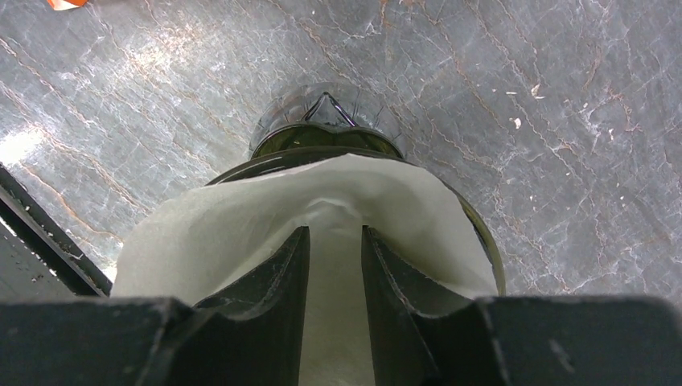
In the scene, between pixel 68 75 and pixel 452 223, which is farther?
pixel 68 75

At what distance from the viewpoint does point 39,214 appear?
271 millimetres

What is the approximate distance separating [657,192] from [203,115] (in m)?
0.37

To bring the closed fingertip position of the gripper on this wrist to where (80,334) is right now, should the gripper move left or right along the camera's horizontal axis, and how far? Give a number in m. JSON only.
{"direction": "left", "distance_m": 0.022}

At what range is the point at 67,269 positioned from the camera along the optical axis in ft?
0.95

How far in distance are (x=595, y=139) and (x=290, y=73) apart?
237mm

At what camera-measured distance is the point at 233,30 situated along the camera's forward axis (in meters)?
0.23

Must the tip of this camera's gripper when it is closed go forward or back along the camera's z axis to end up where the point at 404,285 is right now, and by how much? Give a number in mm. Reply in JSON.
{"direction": "back", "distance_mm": 65}

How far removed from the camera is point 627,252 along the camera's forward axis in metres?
0.30

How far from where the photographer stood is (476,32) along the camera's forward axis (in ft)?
0.78

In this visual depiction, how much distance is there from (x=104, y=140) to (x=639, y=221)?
1.423ft

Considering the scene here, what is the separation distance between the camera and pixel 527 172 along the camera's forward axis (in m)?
0.27

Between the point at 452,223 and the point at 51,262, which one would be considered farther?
the point at 51,262

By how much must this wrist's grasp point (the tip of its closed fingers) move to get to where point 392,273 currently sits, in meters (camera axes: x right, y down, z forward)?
(0.016, 0.004, -0.057)

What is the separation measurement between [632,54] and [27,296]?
511mm

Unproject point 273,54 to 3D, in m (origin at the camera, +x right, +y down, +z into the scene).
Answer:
(-0.045, -0.095, 0.235)

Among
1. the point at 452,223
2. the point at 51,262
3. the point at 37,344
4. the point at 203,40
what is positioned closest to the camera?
the point at 37,344

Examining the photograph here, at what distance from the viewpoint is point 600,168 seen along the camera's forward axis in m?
0.28

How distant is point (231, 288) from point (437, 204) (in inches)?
2.84

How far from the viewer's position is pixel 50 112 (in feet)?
0.80

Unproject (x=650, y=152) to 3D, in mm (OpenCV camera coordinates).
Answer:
(246, -33, 272)

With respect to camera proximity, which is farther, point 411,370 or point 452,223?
point 452,223

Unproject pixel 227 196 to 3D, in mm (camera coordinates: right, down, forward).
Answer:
(-39, 1, 119)

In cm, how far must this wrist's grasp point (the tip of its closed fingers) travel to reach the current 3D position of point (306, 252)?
2.8

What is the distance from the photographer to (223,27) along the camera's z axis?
22.8cm

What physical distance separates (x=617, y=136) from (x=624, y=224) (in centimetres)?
8.1

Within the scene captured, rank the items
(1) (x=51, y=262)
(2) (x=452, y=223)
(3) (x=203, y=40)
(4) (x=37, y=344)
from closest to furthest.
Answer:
1. (4) (x=37, y=344)
2. (2) (x=452, y=223)
3. (3) (x=203, y=40)
4. (1) (x=51, y=262)
